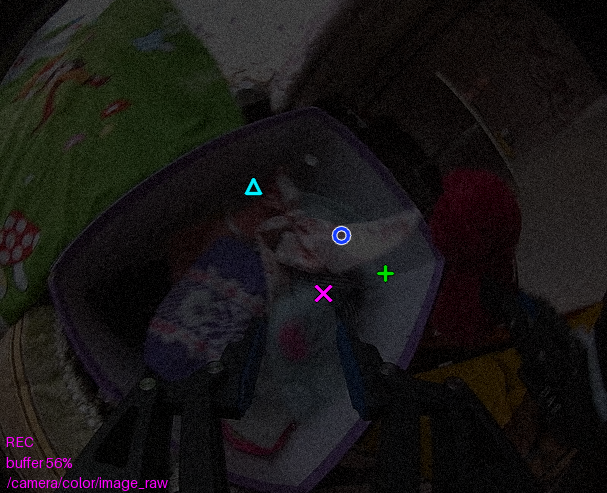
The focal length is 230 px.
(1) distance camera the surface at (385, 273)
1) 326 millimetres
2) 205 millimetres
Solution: 1
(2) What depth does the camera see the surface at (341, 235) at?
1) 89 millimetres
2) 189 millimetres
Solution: 2
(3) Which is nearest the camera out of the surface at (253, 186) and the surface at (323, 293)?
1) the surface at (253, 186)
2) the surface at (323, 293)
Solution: 2
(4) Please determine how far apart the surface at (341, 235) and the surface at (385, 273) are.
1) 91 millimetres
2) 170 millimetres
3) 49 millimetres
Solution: 2
